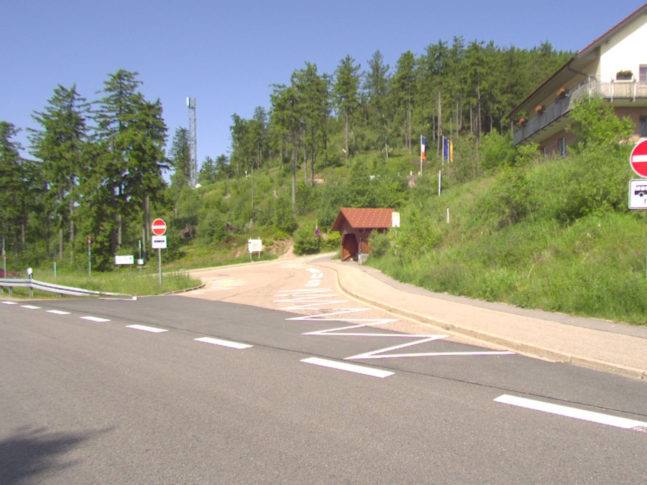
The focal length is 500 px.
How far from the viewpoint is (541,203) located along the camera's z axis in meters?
16.8

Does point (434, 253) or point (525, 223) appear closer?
point (525, 223)

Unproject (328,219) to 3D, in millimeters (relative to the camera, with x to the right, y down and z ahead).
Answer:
(704, -2679, 58711)

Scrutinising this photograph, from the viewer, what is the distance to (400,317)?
10824 mm

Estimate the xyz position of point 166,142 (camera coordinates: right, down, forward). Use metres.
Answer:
(-20.35, -12.71, 67.11)

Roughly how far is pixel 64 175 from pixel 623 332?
65.2 meters

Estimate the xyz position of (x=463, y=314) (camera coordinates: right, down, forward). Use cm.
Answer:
(289, 145, 994)

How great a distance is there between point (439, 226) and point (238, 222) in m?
37.1

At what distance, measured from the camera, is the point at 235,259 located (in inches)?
2150

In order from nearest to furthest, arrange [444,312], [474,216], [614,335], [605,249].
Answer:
1. [614,335]
2. [444,312]
3. [605,249]
4. [474,216]

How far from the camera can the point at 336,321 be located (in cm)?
1071

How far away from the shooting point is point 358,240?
123 feet

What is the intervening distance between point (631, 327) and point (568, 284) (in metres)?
2.66

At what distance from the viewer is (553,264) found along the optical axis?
12.9 metres

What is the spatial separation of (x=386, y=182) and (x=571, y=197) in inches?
1859

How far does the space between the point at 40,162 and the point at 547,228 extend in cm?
7337

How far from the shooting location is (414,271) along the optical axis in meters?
18.8

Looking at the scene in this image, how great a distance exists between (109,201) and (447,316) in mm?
49843

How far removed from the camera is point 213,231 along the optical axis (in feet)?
186

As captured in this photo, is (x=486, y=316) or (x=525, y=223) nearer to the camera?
(x=486, y=316)

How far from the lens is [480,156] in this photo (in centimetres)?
4625

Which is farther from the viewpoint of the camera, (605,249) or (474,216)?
(474,216)

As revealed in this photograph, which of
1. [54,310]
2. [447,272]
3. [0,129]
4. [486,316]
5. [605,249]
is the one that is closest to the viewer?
[486,316]
